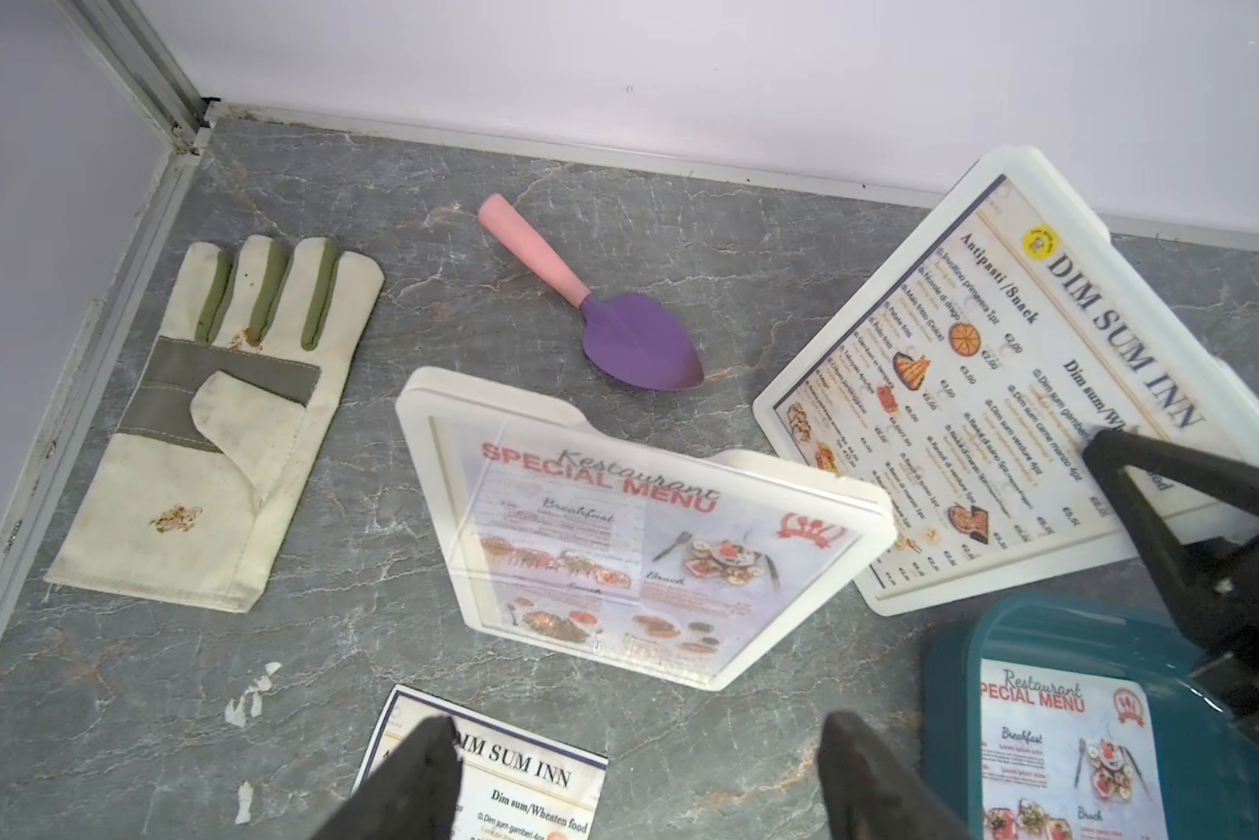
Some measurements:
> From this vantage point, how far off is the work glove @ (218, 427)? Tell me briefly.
14 inches.
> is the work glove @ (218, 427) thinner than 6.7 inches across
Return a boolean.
True
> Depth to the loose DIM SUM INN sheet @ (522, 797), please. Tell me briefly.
Around 12 inches.
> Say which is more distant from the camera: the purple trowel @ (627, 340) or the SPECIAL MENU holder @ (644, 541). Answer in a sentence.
The purple trowel is further away.
